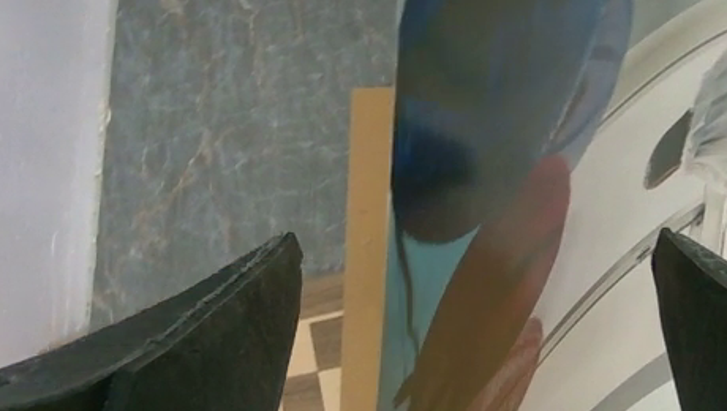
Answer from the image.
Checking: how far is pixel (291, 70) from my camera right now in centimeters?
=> It's about 49.4 cm away.
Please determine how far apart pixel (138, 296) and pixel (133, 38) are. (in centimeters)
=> ~19.9 cm
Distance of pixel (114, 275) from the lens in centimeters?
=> Pixel (114, 275) sits about 56.3 cm away.
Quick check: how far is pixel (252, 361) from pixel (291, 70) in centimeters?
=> Somewhere around 39.4 cm.
